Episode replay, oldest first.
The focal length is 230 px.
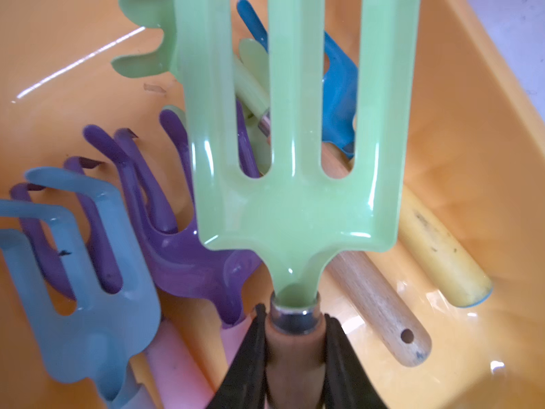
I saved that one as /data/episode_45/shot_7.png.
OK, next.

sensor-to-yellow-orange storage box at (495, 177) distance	0.095m.
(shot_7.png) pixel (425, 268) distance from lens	0.128m.
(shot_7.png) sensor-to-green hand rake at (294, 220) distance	0.076m.
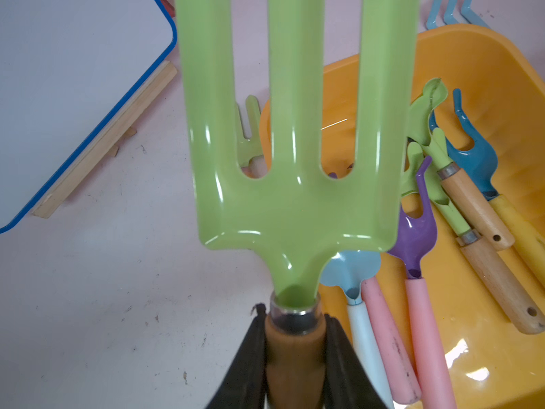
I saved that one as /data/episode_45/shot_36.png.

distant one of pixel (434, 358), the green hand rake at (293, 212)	Pixel (434, 358).
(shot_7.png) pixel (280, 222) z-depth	0.076m.
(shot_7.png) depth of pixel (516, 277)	0.106m.
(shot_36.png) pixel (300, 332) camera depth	0.072m.
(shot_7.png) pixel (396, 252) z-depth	0.140m.
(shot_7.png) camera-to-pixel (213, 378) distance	0.143m.
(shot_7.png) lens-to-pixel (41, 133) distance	0.157m.
